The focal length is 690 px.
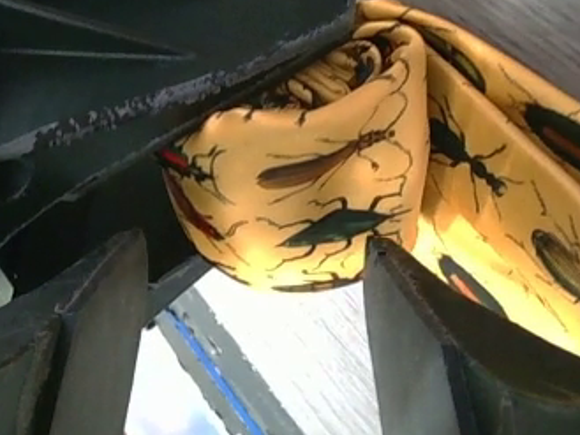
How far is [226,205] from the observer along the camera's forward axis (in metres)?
0.139

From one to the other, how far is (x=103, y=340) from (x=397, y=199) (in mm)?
66

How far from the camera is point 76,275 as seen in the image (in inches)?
4.46

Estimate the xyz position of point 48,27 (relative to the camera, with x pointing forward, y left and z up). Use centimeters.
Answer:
(13.3, 4.8, 3.8)

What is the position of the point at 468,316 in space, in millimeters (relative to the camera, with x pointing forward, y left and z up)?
(98, -25, -14)

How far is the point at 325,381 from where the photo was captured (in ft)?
0.924

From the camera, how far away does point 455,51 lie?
0.451 feet

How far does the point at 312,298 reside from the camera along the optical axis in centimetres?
25.4

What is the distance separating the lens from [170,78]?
0.430ft

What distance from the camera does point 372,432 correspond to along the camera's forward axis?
0.267 metres

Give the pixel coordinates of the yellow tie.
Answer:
(297, 185)

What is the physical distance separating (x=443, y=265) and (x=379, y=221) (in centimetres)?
3.2

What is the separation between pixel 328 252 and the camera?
14.8cm

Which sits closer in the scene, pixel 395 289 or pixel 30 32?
pixel 395 289

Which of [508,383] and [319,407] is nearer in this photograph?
[508,383]

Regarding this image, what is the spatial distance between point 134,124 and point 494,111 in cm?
6.9

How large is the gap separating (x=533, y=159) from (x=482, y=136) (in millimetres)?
12
